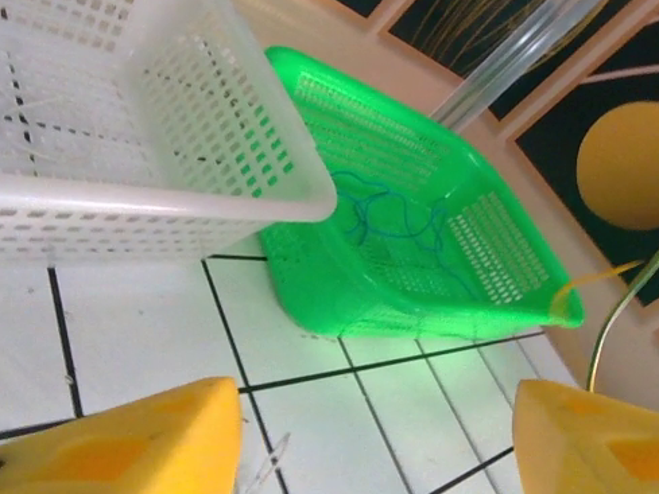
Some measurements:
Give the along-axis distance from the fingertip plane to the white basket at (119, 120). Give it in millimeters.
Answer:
The remaining forward travel before the fingers are even with the white basket at (119, 120) is 314 mm.
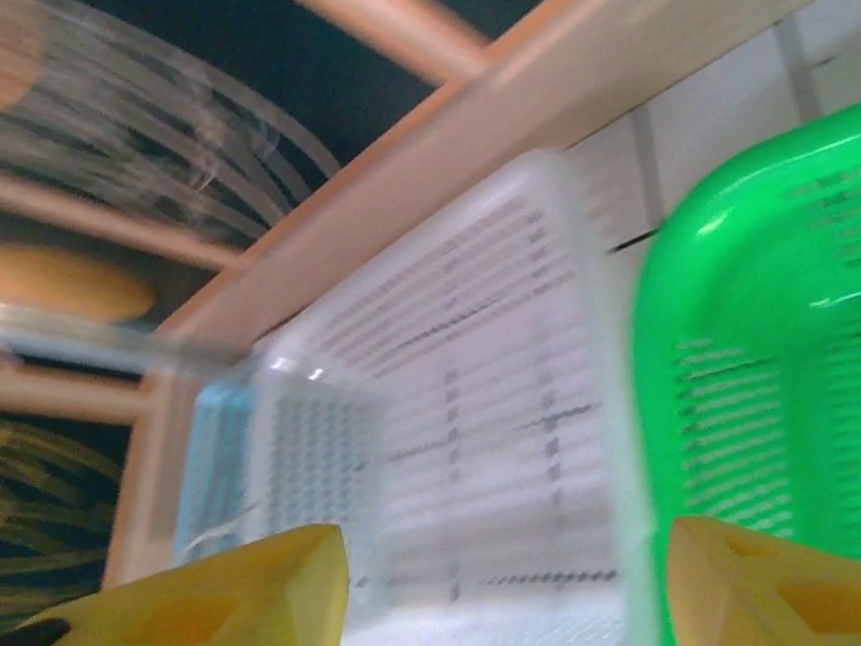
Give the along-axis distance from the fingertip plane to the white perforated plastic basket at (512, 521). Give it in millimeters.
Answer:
The remaining forward travel before the fingers are even with the white perforated plastic basket at (512, 521) is 246 mm.
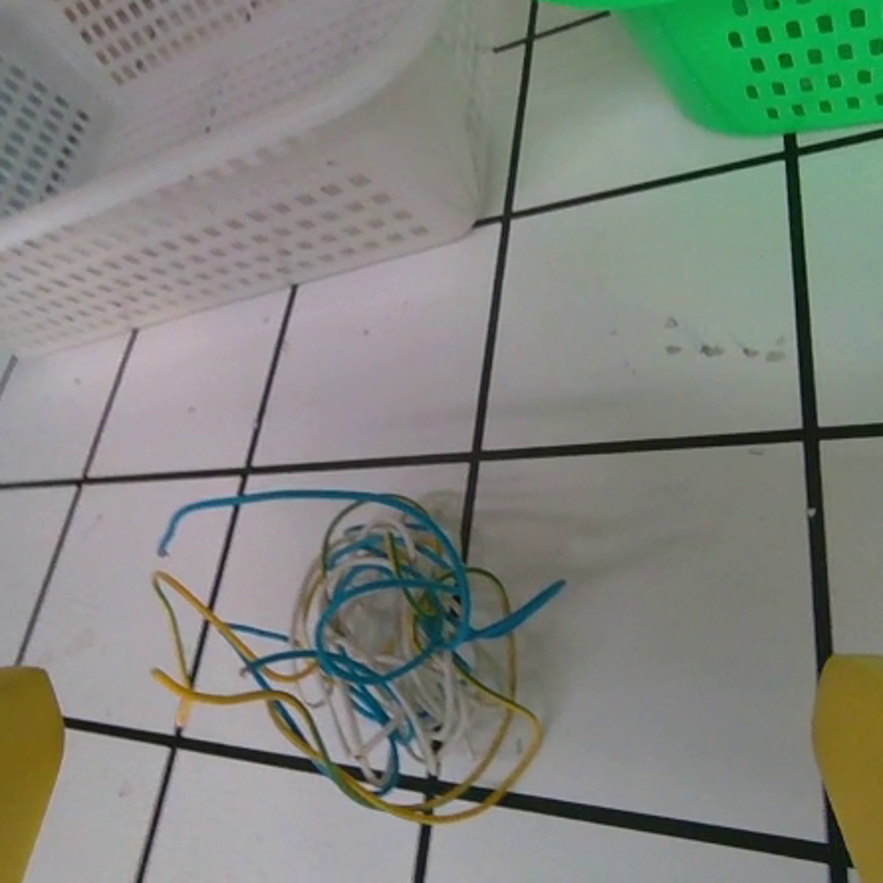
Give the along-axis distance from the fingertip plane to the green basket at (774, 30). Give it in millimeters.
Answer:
The remaining forward travel before the fingers are even with the green basket at (774, 30) is 158 mm.
